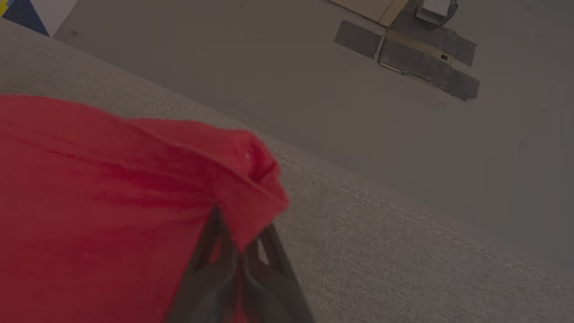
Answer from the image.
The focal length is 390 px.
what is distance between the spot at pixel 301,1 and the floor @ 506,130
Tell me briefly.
Looks like 40.1 cm.
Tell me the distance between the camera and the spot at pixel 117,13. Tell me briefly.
Estimated at 61.9 cm.
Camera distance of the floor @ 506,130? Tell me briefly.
About 69.8 cm.
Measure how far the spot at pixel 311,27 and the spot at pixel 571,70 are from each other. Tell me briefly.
Around 48.1 cm.
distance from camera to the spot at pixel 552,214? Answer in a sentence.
That's 66.8 cm.
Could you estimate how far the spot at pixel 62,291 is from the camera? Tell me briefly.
About 16.2 cm from the camera.
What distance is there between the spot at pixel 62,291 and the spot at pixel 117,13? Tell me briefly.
~57.9 cm
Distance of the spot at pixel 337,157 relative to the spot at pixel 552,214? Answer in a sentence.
That's roughly 35.2 cm.
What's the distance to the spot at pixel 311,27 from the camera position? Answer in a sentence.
The spot at pixel 311,27 sits about 68.0 cm away.
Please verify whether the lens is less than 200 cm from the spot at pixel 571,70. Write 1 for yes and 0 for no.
1
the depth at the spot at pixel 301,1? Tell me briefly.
Roughly 69.3 cm from the viewpoint.
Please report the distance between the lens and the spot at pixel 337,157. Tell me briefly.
61.3 cm.
